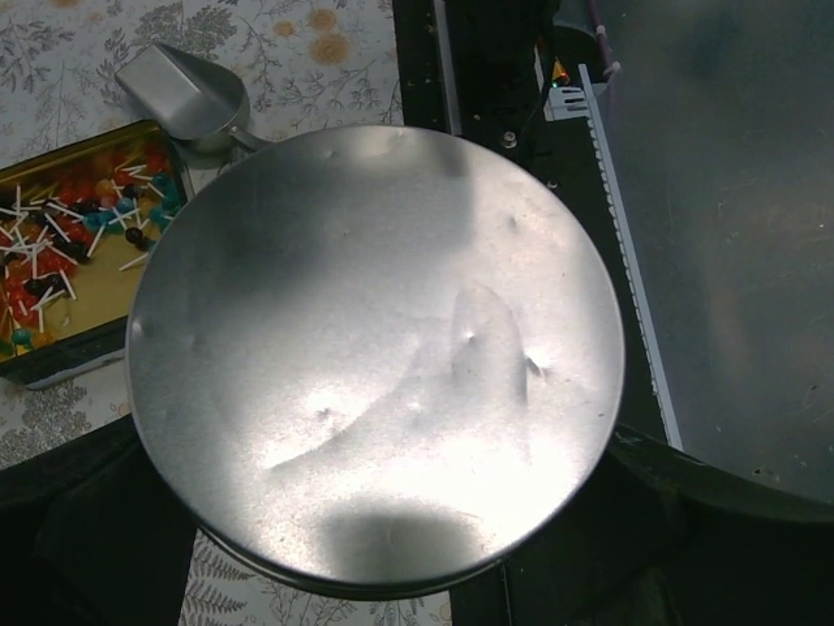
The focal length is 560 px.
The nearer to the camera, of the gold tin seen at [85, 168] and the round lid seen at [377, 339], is the round lid.
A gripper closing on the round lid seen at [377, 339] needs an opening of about 7.9 cm.
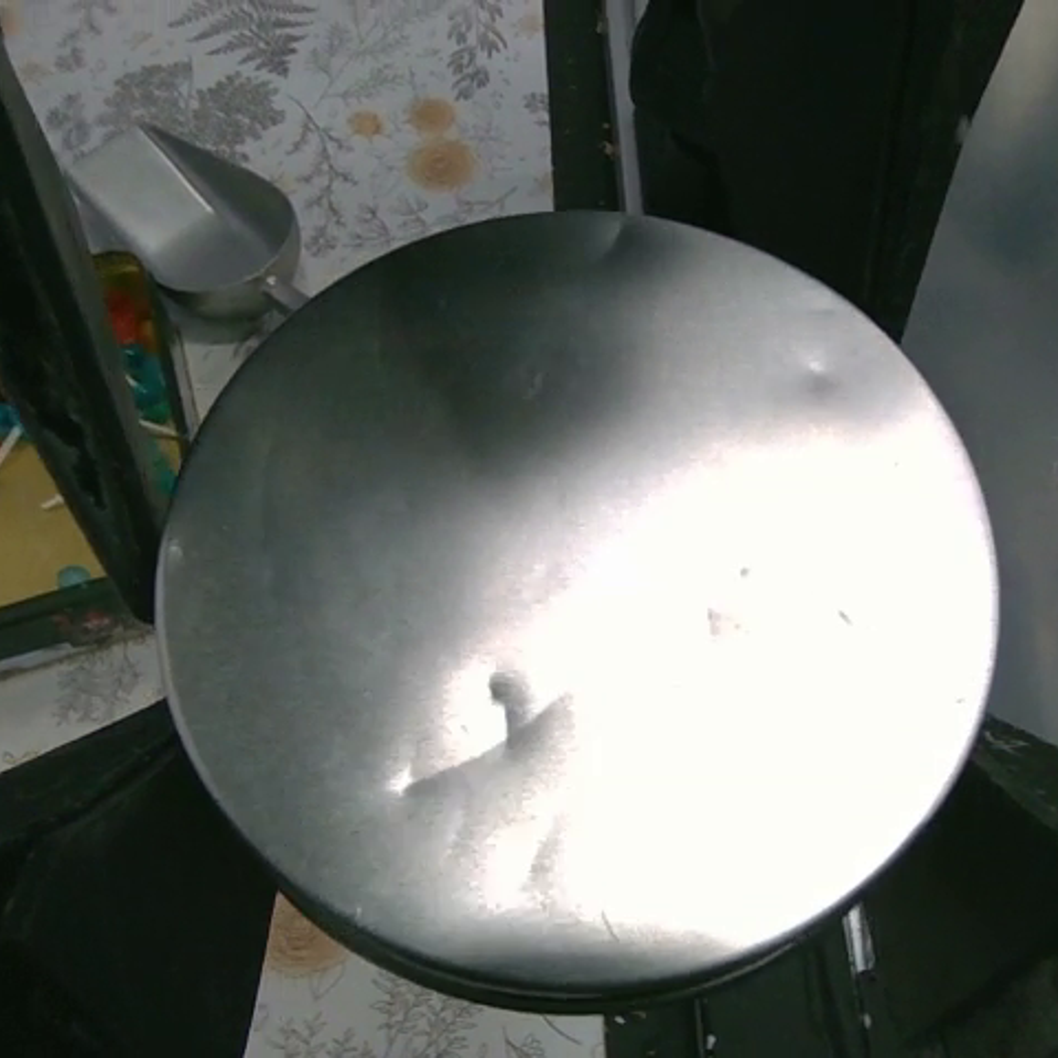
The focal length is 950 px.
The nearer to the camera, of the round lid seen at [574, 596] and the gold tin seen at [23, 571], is the round lid.
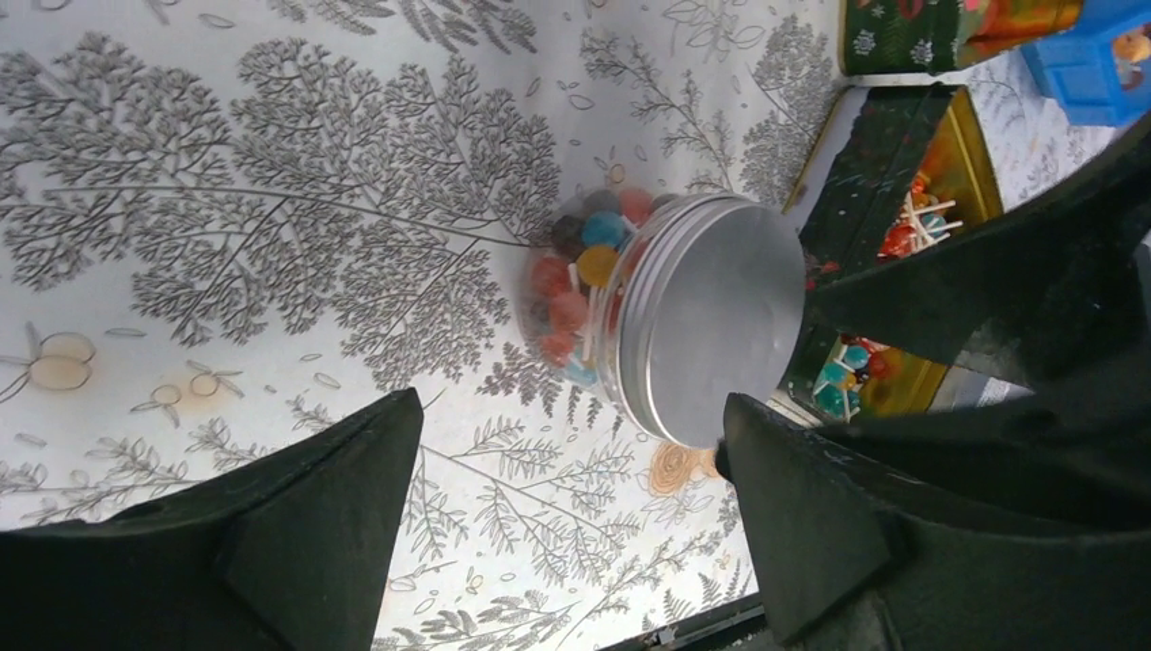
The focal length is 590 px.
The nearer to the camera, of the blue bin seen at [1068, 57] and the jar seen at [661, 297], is the jar.
